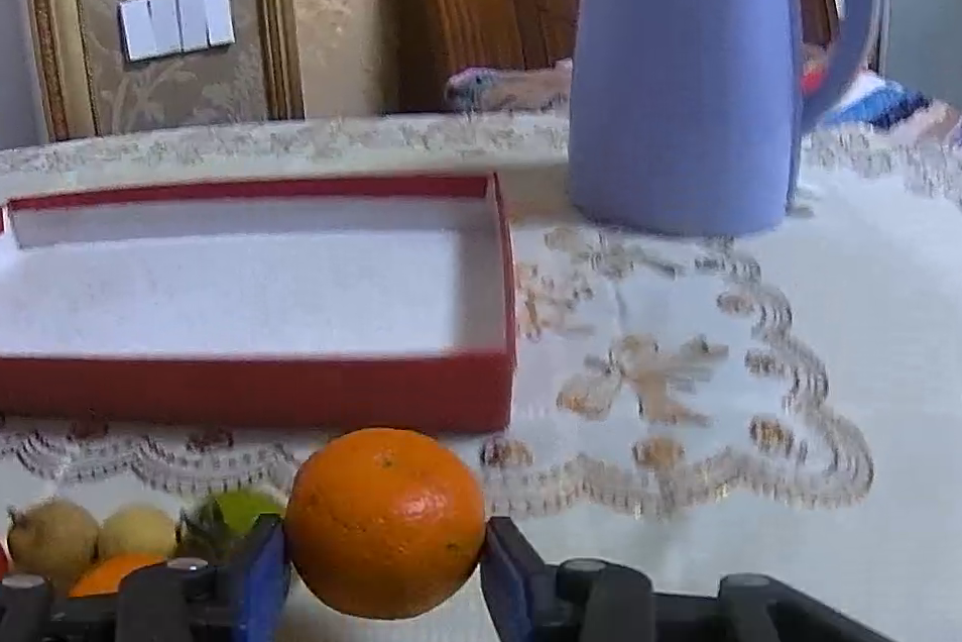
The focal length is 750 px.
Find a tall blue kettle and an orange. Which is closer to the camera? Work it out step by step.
Tall blue kettle: pixel (688, 106), depth: about 39.0 cm
Orange: pixel (385, 512), depth: about 12.9 cm
Comparison: 12.9 < 39.0
Answer: orange
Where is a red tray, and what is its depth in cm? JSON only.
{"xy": [267, 303], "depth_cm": 36.2}
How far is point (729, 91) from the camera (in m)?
0.381
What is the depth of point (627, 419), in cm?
26.6
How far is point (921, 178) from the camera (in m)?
0.519
